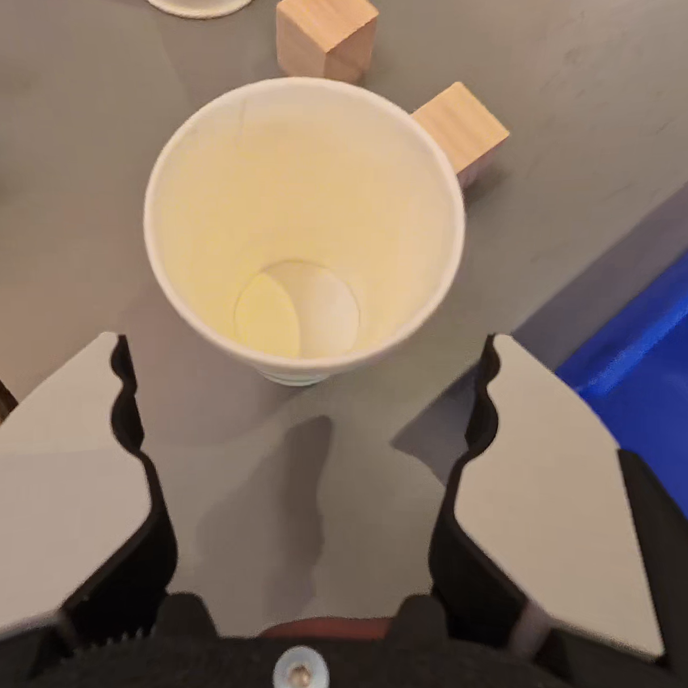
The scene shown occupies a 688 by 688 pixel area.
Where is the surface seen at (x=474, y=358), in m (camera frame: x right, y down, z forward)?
(0.068, 0.009, 0.250)

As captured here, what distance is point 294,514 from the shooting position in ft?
0.718

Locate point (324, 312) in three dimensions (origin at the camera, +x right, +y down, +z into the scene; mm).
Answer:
(-10, -14, 207)

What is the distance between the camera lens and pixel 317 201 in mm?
174

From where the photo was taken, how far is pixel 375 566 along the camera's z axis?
0.715 feet

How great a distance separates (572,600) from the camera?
0.062 m

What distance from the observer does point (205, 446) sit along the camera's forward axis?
0.725 ft

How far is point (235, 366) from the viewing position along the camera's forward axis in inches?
9.16

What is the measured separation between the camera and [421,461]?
0.233m

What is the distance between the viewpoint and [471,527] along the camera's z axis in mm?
71

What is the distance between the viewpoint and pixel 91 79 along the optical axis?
262 millimetres

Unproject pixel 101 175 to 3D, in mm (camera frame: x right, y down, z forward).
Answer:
(-137, -94, 248)
